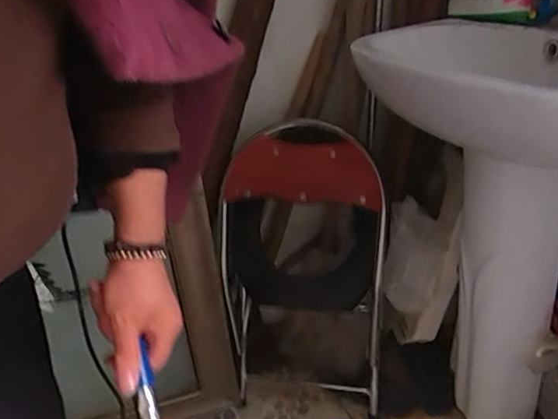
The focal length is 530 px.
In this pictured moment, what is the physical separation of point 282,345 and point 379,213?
1.687 ft

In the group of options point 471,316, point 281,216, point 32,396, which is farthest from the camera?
point 281,216

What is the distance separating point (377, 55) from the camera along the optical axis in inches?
34.98

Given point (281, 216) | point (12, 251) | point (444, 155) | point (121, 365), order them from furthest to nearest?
1. point (281, 216)
2. point (444, 155)
3. point (121, 365)
4. point (12, 251)

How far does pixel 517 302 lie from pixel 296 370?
1.901ft

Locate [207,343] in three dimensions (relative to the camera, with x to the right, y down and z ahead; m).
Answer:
(-0.145, 0.278, 1.126)

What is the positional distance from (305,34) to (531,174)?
645 millimetres

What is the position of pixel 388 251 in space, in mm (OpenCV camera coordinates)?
(231, 89, 1097)

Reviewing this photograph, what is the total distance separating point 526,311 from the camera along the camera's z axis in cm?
97.6

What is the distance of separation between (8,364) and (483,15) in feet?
3.112

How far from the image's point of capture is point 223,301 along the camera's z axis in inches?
43.62

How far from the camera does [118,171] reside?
1.541 ft

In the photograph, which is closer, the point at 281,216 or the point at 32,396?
the point at 32,396

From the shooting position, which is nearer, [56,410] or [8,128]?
[8,128]

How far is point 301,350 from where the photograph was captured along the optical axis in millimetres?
1348

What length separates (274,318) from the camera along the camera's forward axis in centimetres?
145.2

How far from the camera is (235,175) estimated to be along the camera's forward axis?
125.0cm

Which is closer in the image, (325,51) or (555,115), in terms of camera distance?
(555,115)

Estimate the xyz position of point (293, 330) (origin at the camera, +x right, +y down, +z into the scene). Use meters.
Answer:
(0.041, 0.318, 1.401)

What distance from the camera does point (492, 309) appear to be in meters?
0.979

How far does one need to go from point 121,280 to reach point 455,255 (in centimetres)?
81.5

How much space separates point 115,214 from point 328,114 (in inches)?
32.61

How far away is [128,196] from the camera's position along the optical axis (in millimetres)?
470
